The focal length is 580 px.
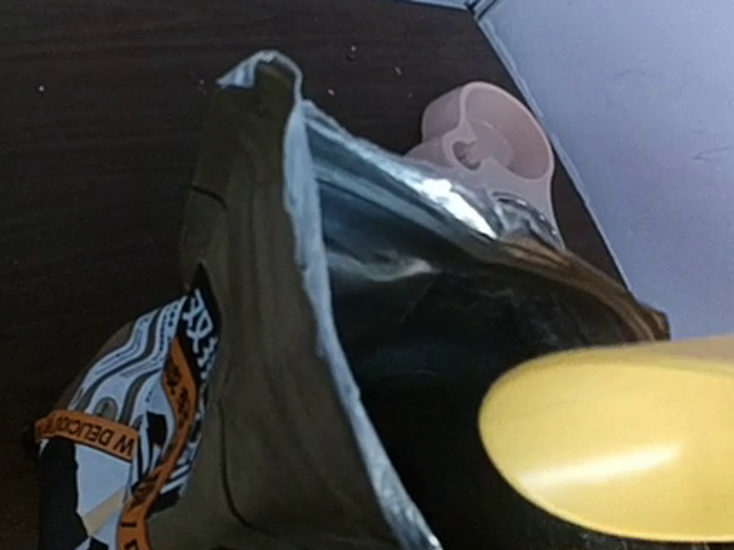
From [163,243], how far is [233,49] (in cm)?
22.7

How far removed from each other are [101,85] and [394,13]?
1.329 feet

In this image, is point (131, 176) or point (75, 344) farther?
point (131, 176)

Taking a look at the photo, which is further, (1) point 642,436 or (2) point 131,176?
(2) point 131,176

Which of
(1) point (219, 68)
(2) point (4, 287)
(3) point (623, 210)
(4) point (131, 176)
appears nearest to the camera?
(2) point (4, 287)

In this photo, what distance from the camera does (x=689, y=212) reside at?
0.674 meters

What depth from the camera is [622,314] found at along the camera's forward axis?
0.436 feet

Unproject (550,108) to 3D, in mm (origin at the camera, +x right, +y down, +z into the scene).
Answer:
(267, -244, 801)

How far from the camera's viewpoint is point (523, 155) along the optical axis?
0.648 m

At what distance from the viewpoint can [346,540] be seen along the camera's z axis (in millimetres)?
80

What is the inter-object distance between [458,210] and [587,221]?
0.652 metres

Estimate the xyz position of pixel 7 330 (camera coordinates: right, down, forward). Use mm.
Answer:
(-232, 35, 327)

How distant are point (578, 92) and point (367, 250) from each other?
29.09 inches

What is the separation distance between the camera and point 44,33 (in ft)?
1.401

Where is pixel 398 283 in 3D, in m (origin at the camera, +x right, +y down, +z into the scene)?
(0.008, 0.002, 0.144)

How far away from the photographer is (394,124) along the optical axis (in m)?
0.598

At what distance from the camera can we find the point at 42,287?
0.352 m

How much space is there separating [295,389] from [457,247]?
6.2 centimetres

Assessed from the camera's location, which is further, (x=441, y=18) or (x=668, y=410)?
(x=441, y=18)

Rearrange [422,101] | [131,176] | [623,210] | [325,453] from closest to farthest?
[325,453]
[131,176]
[422,101]
[623,210]

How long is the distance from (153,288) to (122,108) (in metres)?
0.162

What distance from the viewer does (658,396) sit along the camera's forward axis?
8.7 centimetres

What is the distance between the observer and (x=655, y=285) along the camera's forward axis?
73.1 cm
